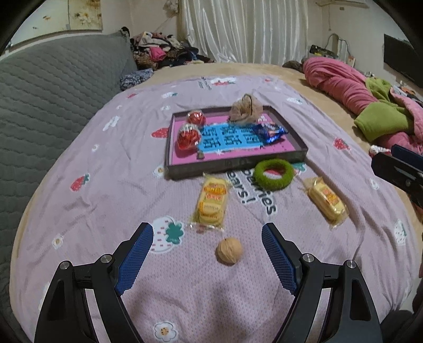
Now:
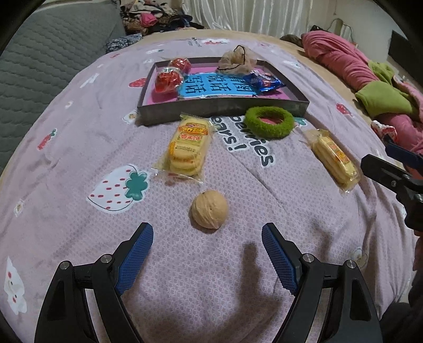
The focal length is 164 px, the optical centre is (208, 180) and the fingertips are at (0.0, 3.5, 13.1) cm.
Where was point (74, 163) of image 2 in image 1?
[114, 210]
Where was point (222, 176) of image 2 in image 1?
[238, 225]
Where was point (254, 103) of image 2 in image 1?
[262, 158]
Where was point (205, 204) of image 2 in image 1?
[227, 247]
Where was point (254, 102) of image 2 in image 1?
[261, 157]
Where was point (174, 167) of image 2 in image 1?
[203, 219]
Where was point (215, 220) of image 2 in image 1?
[234, 258]
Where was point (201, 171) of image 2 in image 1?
[222, 222]
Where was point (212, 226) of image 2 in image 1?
[232, 261]
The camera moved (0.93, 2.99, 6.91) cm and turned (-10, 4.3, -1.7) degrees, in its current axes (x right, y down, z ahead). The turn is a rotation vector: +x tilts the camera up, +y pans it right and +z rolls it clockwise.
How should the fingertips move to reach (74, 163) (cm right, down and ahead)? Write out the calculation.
In image 1: (114, 210)
Lens distortion: too large to triangulate
Depth: about 18.2 cm
Right of the camera: about -19.9 cm
Down from the camera: about -2.6 cm
From the fingertips = (right, down, depth) - fingertips = (-19.9, -2.6, 18.2) - (0.0, 3.5, 13.1) = (-19.9, -6.1, 5.1) cm
Would closing now pinch that exact spot? no
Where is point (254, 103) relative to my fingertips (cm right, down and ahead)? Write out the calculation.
In image 1: (262, 158)
Lens distortion: too large to triangulate
Depth: about 23.6 cm
Right of the camera: about 7.5 cm
Down from the camera: about -12.5 cm
From the fingertips = (right, down, depth) - fingertips = (7.5, -12.5, 23.6) - (0.0, 3.5, 13.1) = (7.5, -16.0, 10.5) cm
Would closing now pinch that exact spot? no
